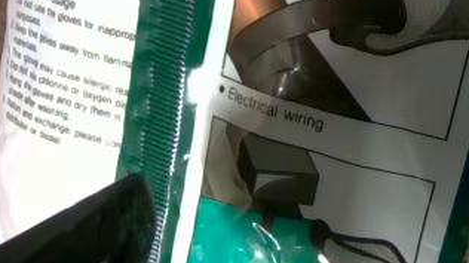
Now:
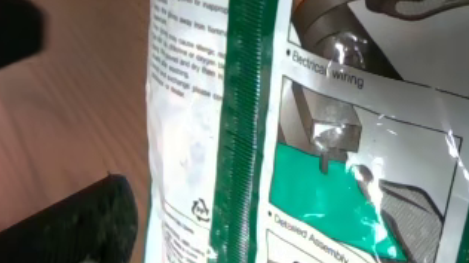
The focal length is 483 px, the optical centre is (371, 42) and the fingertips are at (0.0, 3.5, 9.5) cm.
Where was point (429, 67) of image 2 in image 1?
[401, 107]
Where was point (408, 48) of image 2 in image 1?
[377, 85]
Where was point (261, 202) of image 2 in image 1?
out of view
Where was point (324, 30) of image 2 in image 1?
[275, 64]
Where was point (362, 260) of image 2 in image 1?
out of view
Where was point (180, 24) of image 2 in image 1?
[59, 51]
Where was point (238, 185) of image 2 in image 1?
[140, 253]
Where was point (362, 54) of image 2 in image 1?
[323, 92]
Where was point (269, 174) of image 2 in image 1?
[187, 237]
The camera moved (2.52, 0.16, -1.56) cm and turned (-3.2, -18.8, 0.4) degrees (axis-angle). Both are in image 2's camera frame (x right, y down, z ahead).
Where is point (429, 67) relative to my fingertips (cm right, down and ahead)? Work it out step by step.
Same point in image 1: (401, 107)
Lens distortion: small
Without the rotation = (401, 107) rotated by (3.2, 18.8, -0.4) degrees = (569, 83)
Disparity in x = 569 - 429 = 140 px
Pixels from centre = 569 - 371 = 198 px
Depth = (focal length × move right - pixels from centre × move ahead) / disparity = (483 × 2.52 - 198 × (-1.56)) / 140 = (1217.16 - (-308.88)) / 140 = 1526.04 / 140 = 10.9 cm
Right of the camera = (x - centre x) × depth / focal length = (429 - 371) × 10.9 / 483 = 1.3 cm
Down from the camera = (y - centre y) × depth / focal length = (67 - 42) × 10.9 / 483 = 0.6 cm
Offset = (right, down, depth) - fingertips = (1.3, 0.6, 10.9) - (0.0, 3.5, 9.5) = (1.3, -2.9, 1.4) cm
Is that point where the fingertips would close? no
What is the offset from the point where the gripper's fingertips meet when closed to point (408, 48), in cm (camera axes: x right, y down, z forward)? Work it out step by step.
Same point in image 1: (377, 85)
Lens distortion: small
Without the rotation = (377, 85) rotated by (3.2, 18.8, -0.4) degrees = (542, 59)
Disparity in x = 542 - 408 = 134 px
Pixels from centre = 542 - 371 = 171 px
Depth = (focal length × move right - pixels from centre × move ahead) / disparity = (483 × 2.52 - 171 × (-1.56)) / 134 = (1217.16 - (-266.76)) / 134 = 1483.92 / 134 = 11.1 cm
Right of the camera = (x - centre x) × depth / focal length = (408 - 371) × 11.1 / 483 = 0.9 cm
Down from the camera = (y - centre y) × depth / focal length = (48 - 42) × 11.1 / 483 = 0.1 cm
Offset = (right, down, depth) - fingertips = (0.9, 0.1, 11.1) - (0.0, 3.5, 9.5) = (0.9, -3.4, 1.6) cm
Is that point where the fingertips would close? no
